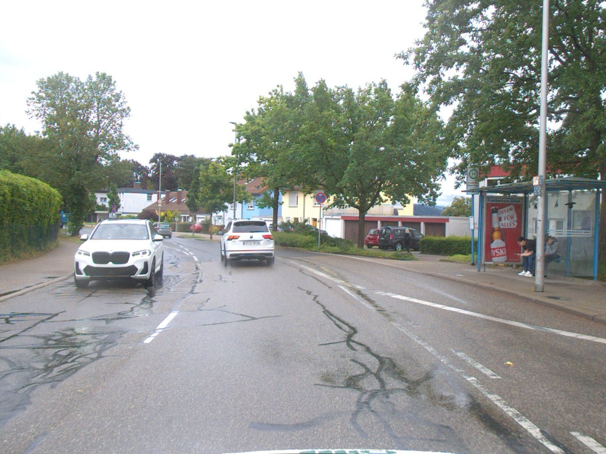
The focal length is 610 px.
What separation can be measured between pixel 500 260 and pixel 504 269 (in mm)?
337

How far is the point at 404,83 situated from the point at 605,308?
7.90 m

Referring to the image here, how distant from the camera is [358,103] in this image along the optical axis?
36429 millimetres

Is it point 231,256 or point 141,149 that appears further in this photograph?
point 141,149

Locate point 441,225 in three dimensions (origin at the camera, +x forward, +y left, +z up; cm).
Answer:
(4589, -1045, 12)

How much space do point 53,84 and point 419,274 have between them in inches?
1467

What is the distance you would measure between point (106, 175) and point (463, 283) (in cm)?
3807

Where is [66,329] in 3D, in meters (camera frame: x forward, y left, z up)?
(9.39, 3.59, -1.49)

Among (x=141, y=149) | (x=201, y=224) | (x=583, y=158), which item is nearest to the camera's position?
(x=583, y=158)

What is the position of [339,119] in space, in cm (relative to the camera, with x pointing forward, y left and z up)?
(3467, -211, 582)

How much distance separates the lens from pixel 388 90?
1265 inches

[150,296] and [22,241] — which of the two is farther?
[22,241]

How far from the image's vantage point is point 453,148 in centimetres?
1699

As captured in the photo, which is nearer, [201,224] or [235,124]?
[235,124]

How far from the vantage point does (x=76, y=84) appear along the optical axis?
47.2 meters

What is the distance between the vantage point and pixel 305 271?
19211 millimetres

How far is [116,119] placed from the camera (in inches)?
1965

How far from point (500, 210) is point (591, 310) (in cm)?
908

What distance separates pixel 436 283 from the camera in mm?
15291

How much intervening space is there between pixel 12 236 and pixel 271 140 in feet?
65.2

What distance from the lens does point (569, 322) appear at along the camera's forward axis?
924 cm

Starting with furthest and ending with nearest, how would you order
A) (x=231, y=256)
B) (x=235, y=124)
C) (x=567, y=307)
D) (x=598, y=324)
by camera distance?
(x=235, y=124) > (x=231, y=256) > (x=567, y=307) > (x=598, y=324)

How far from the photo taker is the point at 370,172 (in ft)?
117
